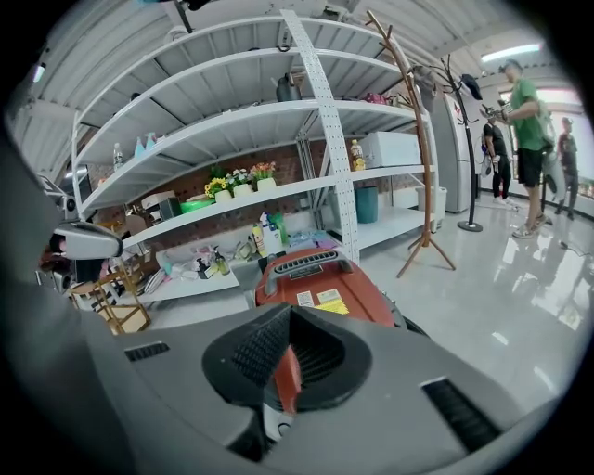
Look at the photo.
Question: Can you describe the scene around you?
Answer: I'm in a bright indoor room with a glossy pale floor and tall metal shelves holding bottles, potted flowers and other household items. A red-orange object with a dark ribbed handle is just ahead of my gripper. To the right there are coat stands and several people standing.

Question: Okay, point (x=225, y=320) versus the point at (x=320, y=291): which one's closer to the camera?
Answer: Point (x=225, y=320).

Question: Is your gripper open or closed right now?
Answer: It looks partly open.

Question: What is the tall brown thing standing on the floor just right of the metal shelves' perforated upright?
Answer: It is a wooden coat stand with splayed legs.

